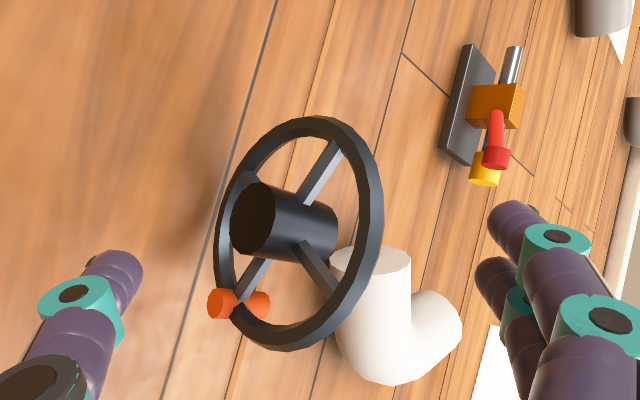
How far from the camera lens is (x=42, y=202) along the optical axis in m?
0.188

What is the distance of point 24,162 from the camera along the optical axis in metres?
0.181

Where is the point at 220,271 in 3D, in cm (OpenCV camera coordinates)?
(-5.7, 4.1, 22.4)

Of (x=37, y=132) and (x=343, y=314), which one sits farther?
(x=37, y=132)

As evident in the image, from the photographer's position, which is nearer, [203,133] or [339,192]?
[203,133]

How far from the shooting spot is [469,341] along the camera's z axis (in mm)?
564

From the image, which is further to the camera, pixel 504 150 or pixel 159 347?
pixel 504 150

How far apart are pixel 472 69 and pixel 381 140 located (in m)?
0.156

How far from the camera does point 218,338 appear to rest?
0.877 feet

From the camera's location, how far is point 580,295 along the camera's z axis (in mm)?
72

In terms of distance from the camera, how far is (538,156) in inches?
25.90

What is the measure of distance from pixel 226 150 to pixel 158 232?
2.58 inches

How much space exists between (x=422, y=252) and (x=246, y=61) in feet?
0.945

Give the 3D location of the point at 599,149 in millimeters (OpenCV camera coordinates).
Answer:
(678, -122, 949)

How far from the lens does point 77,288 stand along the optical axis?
3.77 inches

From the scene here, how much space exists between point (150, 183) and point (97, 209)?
3.0 cm

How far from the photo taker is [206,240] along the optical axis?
25.1cm

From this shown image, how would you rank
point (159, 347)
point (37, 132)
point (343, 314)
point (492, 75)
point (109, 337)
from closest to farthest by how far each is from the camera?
1. point (109, 337)
2. point (343, 314)
3. point (37, 132)
4. point (159, 347)
5. point (492, 75)

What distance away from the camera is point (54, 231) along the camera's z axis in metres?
0.193

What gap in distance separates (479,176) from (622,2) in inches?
18.61

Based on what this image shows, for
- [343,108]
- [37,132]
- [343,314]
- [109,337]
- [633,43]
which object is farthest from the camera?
[633,43]

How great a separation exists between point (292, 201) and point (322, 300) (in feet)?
0.559

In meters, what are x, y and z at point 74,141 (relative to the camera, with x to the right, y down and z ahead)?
(-0.121, -0.029, 0.193)
